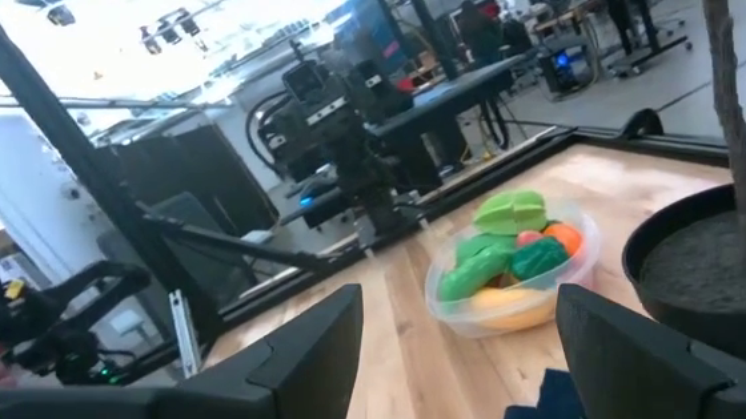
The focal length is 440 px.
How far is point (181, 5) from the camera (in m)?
3.80
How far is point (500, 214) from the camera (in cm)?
45.5
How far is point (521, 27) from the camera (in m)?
5.02
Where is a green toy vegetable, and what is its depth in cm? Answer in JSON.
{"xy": [541, 256], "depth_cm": 38.2}
